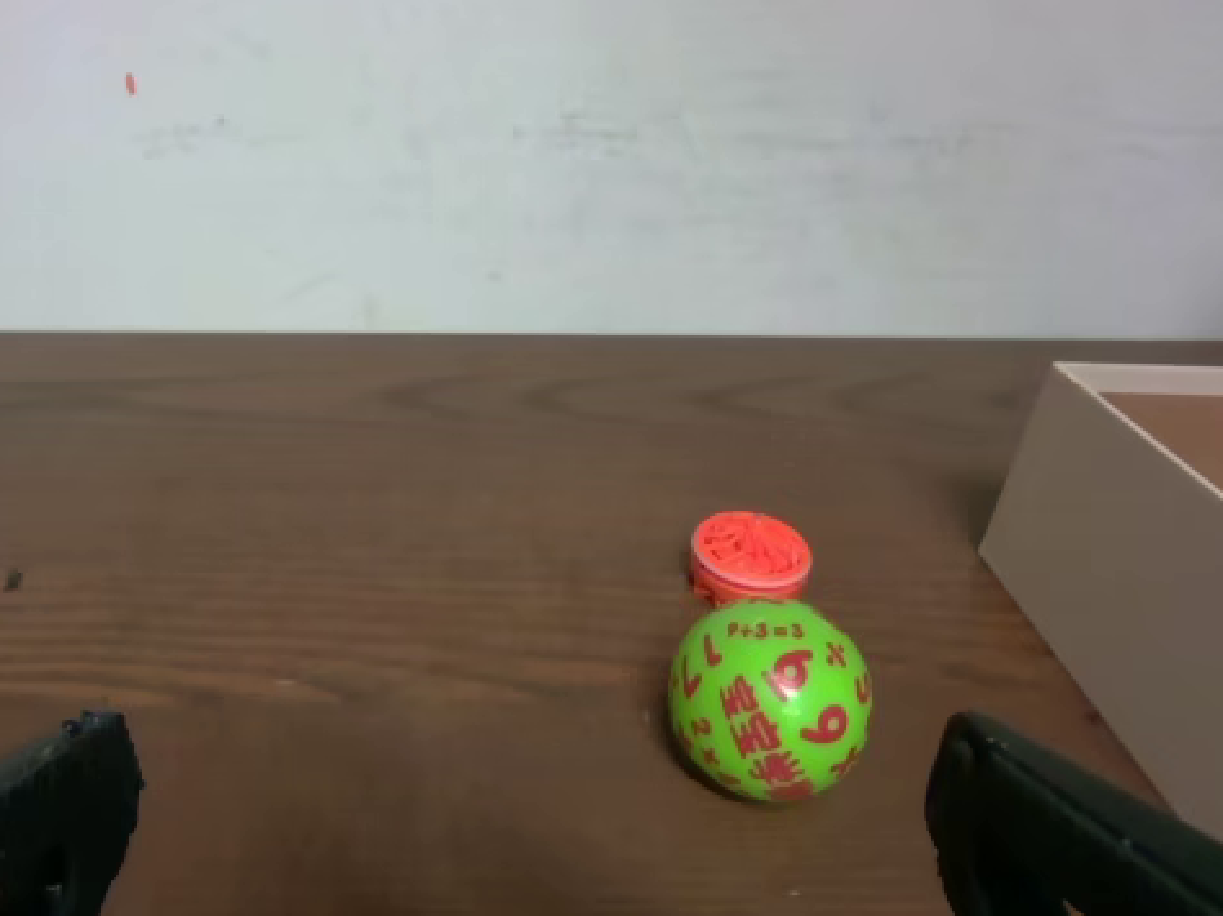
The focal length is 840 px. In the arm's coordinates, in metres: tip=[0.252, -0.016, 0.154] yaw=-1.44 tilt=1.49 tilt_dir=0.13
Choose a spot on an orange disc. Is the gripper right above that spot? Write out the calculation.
Orange disc: at (752, 553)
Spot straight below the gripper: below the image
Error right in the image ≈ 0.107 m
Error up in the image ≈ 0.229 m
Image right, in the arm's axes = (cos(yaw), sin(yaw)) = (cos(-1.44), sin(-1.44)) = (0.130, -0.991)
Image up, in the arm's axes = (-sin(yaw), cos(yaw)) = (0.991, 0.130)
Move = error right × image right + error up × image up = 0.107 × (0.130, -0.991) + 0.229 × (0.991, 0.130) = (0.241, -0.076) m
Target = tip + move = (0.252, -0.016) + (0.241, -0.076) = (0.493, -0.092) m
Distance to move = √(0.241² + (-0.076)²) = 0.253 m
Lined up (within 0.02 m)? 0.253 ≥ 0.02, so no
